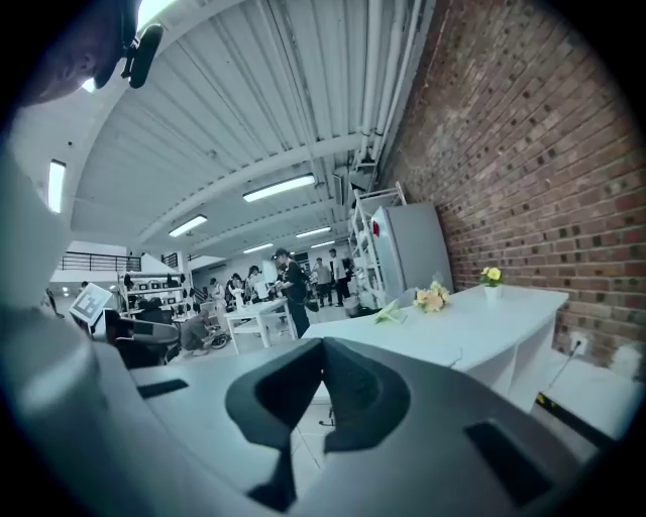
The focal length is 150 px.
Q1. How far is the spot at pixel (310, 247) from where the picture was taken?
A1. The depth is 183.1 in.

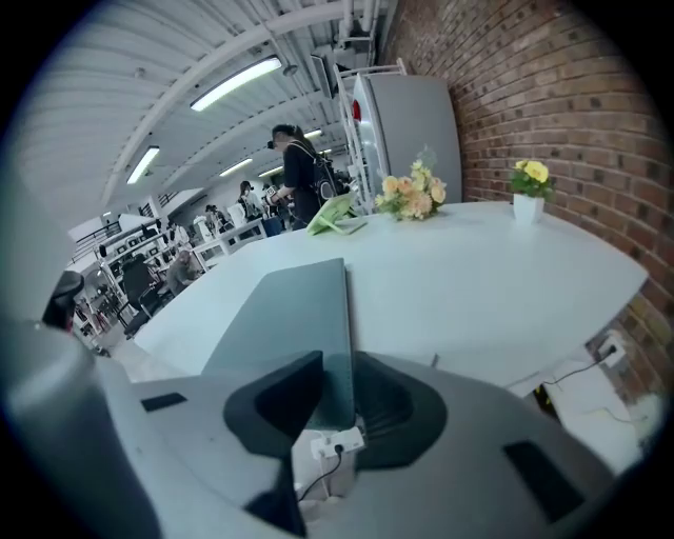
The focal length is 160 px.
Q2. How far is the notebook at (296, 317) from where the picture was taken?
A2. The depth is 5.9 in.

